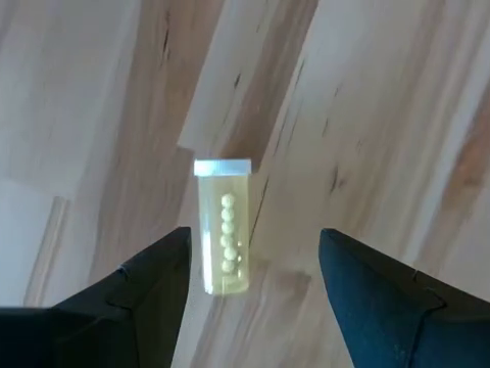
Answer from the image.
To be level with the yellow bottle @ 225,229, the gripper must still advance forty-nine millimetres.
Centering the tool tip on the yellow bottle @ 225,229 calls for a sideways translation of fourteen millimetres to the left.
